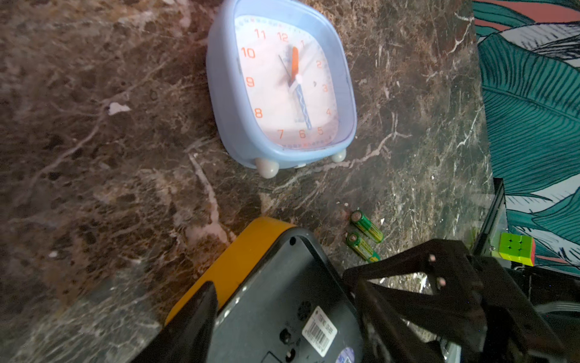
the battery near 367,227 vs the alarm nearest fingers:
The alarm
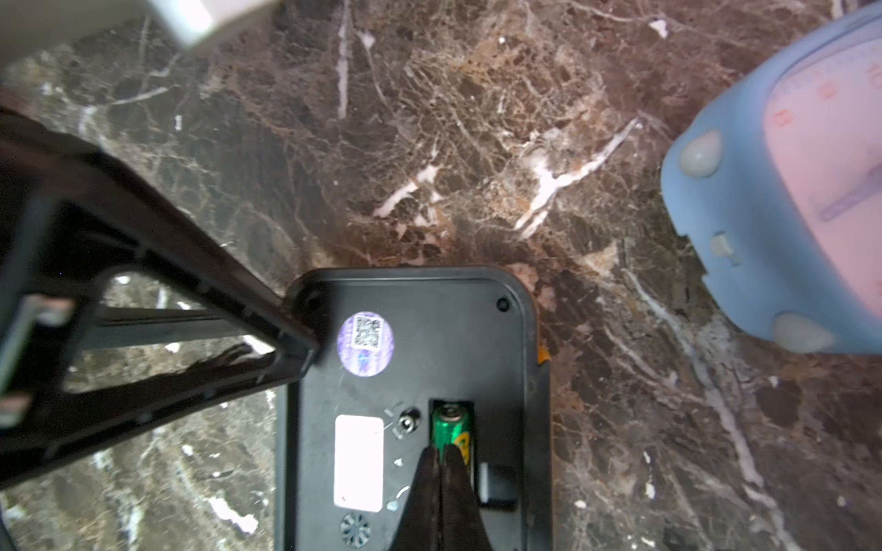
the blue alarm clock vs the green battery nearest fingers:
The green battery
